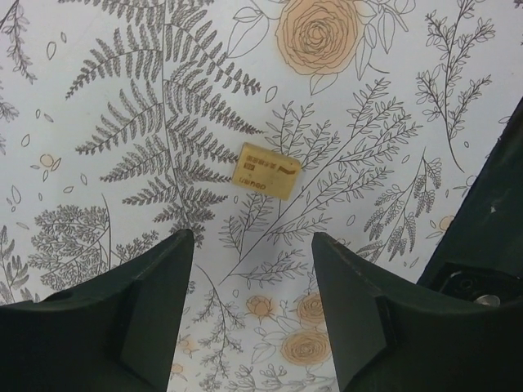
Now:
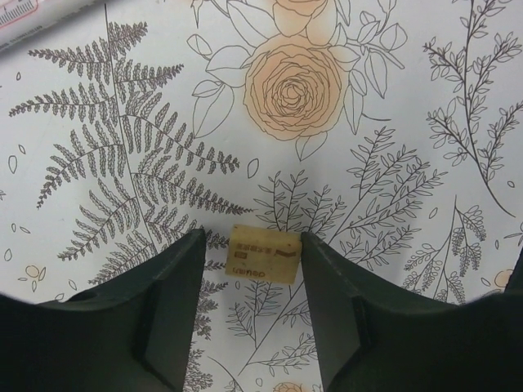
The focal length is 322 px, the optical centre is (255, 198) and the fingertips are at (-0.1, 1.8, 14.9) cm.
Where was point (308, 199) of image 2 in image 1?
[311, 130]
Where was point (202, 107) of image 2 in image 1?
[239, 30]
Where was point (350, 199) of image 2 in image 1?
[344, 136]
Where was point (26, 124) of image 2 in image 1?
[73, 14]
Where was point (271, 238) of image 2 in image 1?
[276, 157]
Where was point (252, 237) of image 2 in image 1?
[260, 153]
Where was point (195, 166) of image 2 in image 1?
[222, 83]
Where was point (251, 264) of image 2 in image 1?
[256, 176]
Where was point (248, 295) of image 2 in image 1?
[243, 210]
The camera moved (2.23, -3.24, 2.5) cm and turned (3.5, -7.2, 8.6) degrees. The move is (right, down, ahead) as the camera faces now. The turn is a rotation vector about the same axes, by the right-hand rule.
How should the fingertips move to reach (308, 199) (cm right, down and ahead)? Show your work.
In image 1: (311, 130)
Lens distortion: small
With the camera's turn undone = (311, 130) rotated by (-3.5, 7.2, -8.6) degrees = (343, 138)
Parallax in y = 138 − 199 = -61 px
Pixels from centre = 138 − 198 = -60 px
Depth = (focal length × move down − pixels from centre × move ahead) / parallax = (322 × (-3.24) − (-60) × 2.5) / (-61) = (-1043.28 − (-150)) / (-61) = -893.28 / (-61) = 14.6 cm
Right of the camera = (x − centre x) × depth / focal length = (308 − 255) × 14.6 / 322 = 2.4 cm
Down from the camera = (y − centre y) × depth / focal length = (199 − 198) × 14.6 / 322 = 0.0 cm
Offset = (right, down, depth) − fingertips = (2.4, 0.0, 14.6) − (-0.1, 1.8, 14.9) = (2.5, -1.8, -0.3) cm
Between the fingers? maybe
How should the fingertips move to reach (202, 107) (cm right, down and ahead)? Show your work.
In image 1: (239, 30)
Lens distortion: small
With the camera's turn undone = (239, 30) rotated by (-3.5, 7.2, -8.6) degrees = (257, 56)
Parallax in x = 257 − 202 = 55 px
Pixels from centre = 257 − 255 = 2 px
Depth = (focal length × move right − pixels from centre × move ahead) / parallax = (322 × 2.23 − 2 × 2.5) / 55 = (718.06 − 5) / 55 = 713.06 / 55 = 13.0 cm
Right of the camera = (x − centre x) × depth / focal length = (202 − 255) × 13.0 / 322 = -2.1 cm
Down from the camera = (y − centre y) × depth / focal length = (107 − 198) × 13.0 / 322 = -3.7 cm
Offset = (right, down, depth) − fingertips = (-2.1, -3.7, 13.0) − (-0.1, 1.8, 14.9) = (-2.0, -5.5, -1.9) cm
Between the fingers? no
